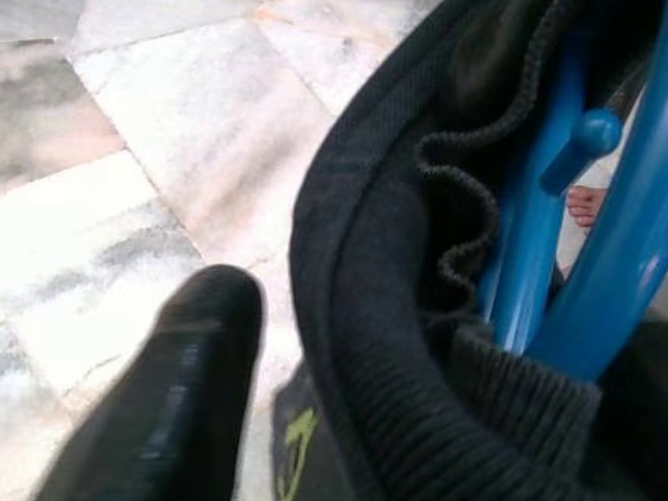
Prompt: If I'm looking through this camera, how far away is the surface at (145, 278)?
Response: 878 millimetres.

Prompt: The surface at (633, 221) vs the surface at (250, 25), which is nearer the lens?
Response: The surface at (633, 221).

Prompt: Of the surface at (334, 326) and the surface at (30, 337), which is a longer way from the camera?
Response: The surface at (30, 337).

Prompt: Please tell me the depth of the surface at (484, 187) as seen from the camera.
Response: 78 millimetres.

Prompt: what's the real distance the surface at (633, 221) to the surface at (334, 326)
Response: 35 millimetres.

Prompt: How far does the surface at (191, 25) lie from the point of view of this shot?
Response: 1093 millimetres.

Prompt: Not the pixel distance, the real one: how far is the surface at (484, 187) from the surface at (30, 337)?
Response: 900 millimetres.

